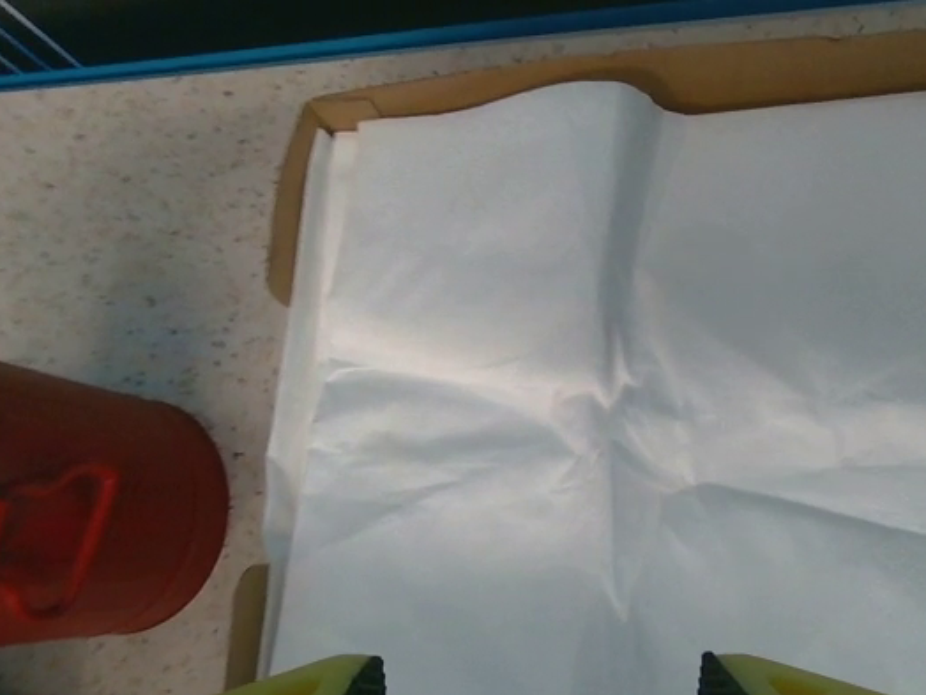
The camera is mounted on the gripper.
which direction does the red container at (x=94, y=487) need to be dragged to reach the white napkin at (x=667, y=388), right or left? Right.
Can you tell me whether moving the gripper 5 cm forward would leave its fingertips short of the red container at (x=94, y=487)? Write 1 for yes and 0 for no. 1
